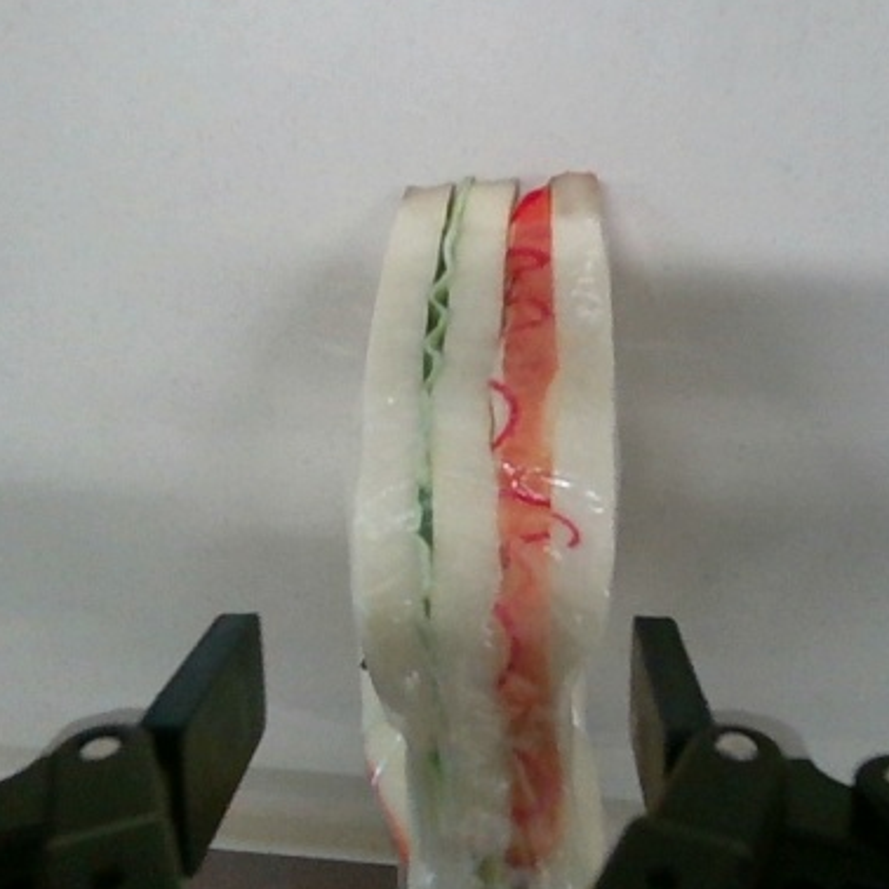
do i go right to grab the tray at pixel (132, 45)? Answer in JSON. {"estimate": false}
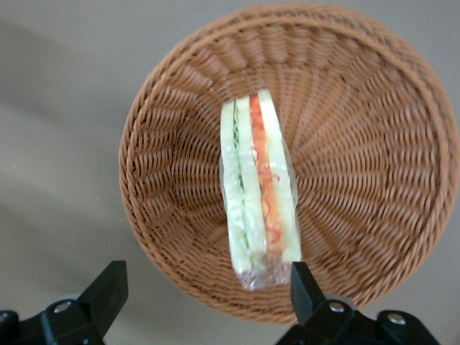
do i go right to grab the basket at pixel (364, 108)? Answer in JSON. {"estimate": true}
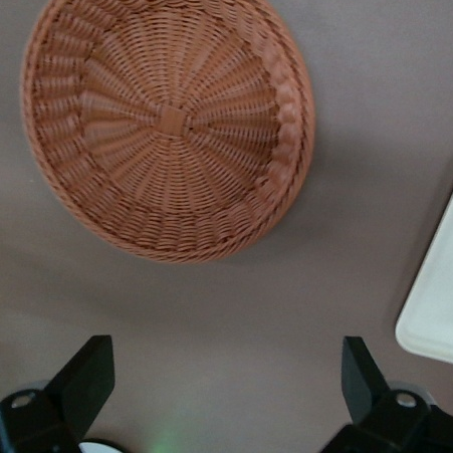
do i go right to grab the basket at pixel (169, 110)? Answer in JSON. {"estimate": false}
